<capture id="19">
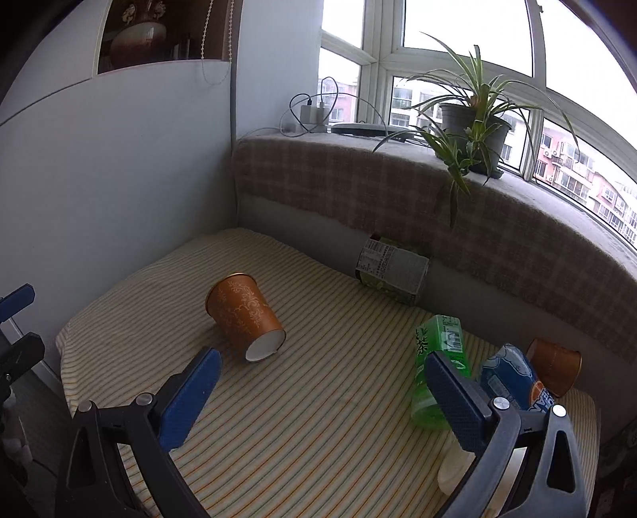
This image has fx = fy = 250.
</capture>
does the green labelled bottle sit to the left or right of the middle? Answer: right
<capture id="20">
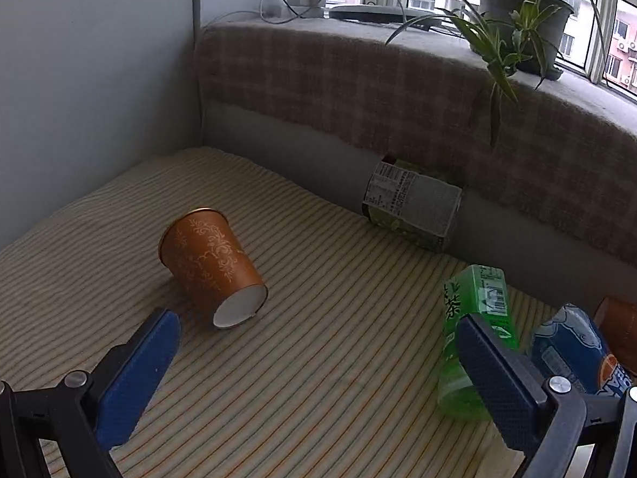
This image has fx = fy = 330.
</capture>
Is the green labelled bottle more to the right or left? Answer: right
